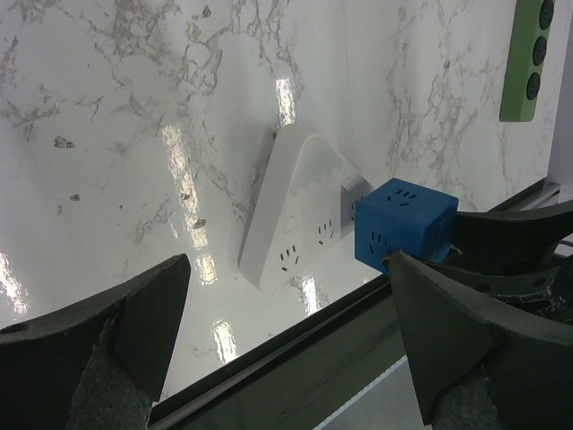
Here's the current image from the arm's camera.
To have a horizontal scan of the image reach the cube at x=406, y=217 only after the white power strip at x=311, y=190, should it begin at the right or left edge? -> Left.
If x increases rightward in the image, is the image x of the white power strip minus the image x of the cube at x=406, y=217 negative or positive? -> Negative.
